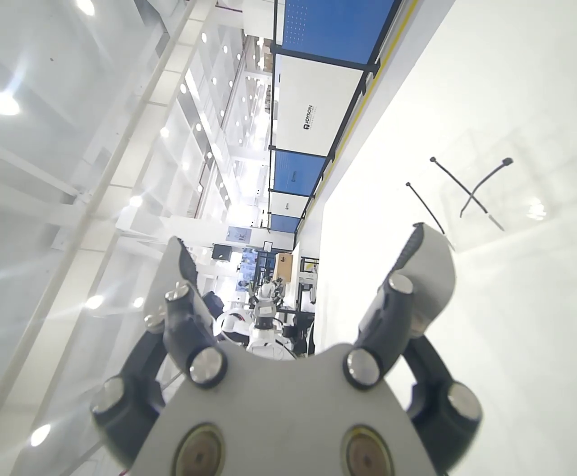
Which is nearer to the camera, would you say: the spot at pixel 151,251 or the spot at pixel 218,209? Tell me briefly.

the spot at pixel 151,251

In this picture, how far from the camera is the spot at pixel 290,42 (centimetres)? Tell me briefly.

Somewhere near 162 cm.

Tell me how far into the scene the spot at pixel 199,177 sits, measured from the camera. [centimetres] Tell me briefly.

I'd say 509 cm.

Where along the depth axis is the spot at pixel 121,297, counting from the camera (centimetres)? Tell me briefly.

Its depth is about 367 cm.

